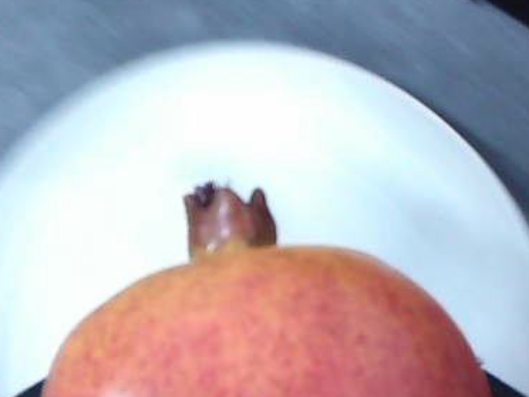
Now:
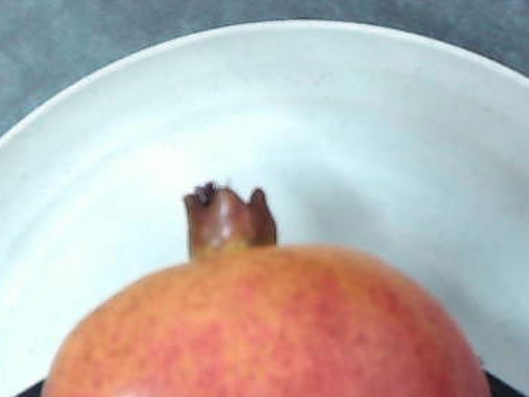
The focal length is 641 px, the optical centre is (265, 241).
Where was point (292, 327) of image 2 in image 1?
moved
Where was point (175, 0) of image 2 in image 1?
[137, 37]
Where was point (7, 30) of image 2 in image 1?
[12, 68]
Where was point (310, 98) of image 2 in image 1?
[234, 102]
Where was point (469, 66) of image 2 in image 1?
[339, 71]
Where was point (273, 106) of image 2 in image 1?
[208, 109]
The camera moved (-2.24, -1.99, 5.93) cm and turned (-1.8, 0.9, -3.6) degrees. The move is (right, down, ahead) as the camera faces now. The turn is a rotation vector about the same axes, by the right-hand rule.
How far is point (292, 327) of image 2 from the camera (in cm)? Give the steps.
Same point in image 1: it moved, so can't triangulate
Depth ~ 8.4 cm
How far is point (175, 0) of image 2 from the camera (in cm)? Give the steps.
Same point in image 1: (137, 37)
Lens distortion: small
Corrected for the turn = (137, 37) rotated by (1.8, -0.9, 3.6) degrees = (139, 6)
Parallax in x = 139 - 175 = -36 px
Pixels from centre = 139 - 265 = -126 px
Depth = (focal length * move right - pixels from centre * move ahead) / parallax = (641 * (-2.24) - (-126) * 5.93) / (-36) = (-1435.84 - (-747.18)) / (-36) = -688.66 / (-36) = 19.1 cm
